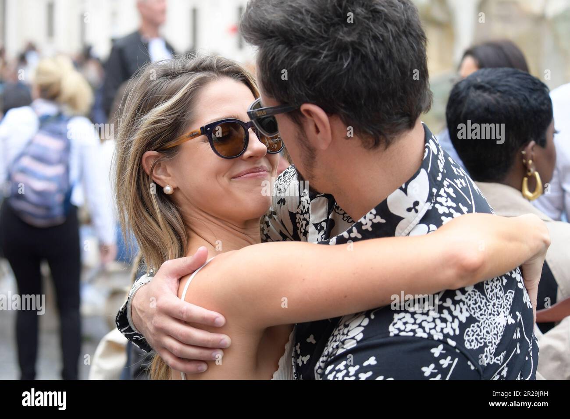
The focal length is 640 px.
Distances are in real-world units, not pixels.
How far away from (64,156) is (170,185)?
2739mm

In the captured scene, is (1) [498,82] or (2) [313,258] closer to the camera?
(2) [313,258]

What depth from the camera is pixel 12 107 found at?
7254 millimetres

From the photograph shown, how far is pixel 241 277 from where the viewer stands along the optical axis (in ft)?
5.09

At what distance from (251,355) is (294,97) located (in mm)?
680

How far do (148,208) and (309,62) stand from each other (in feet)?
2.84

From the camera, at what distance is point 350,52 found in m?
1.43

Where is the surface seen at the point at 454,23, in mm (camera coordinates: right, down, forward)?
(2518, -2758, 9469)

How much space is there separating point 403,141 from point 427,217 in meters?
0.20

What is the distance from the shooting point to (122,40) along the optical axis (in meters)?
5.61

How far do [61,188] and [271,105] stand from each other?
3.28 metres

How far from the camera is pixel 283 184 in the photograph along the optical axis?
7.23 ft

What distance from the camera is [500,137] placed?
2.39 metres

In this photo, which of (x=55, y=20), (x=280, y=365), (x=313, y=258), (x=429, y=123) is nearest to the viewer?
(x=313, y=258)

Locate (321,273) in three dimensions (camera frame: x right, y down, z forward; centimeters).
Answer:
(8, 15, 147)

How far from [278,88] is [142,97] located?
719 mm

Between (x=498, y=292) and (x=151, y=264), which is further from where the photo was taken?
(x=151, y=264)

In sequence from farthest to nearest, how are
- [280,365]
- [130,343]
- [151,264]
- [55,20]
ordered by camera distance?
[55,20]
[130,343]
[151,264]
[280,365]

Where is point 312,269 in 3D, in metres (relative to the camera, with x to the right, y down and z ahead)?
(0.06, 0.14, 1.48)

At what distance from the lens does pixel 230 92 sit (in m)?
2.04

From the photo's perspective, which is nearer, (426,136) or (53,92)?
(426,136)

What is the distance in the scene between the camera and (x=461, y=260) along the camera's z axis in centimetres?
138

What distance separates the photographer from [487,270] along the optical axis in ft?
4.70
